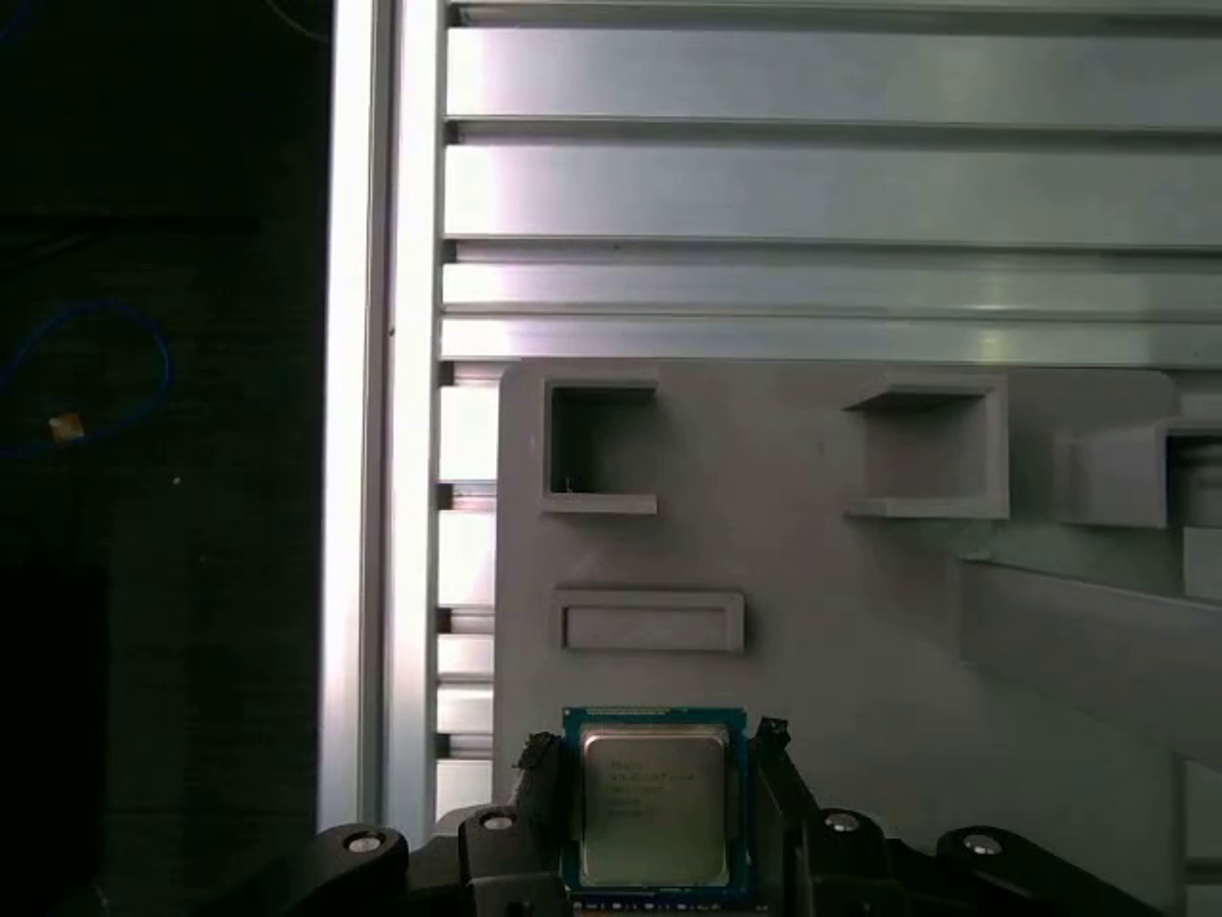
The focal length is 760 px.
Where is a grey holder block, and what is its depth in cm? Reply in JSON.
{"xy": [936, 428], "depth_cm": 23.2}
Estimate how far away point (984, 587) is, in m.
0.222
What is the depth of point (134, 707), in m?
1.090
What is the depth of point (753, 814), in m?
0.140
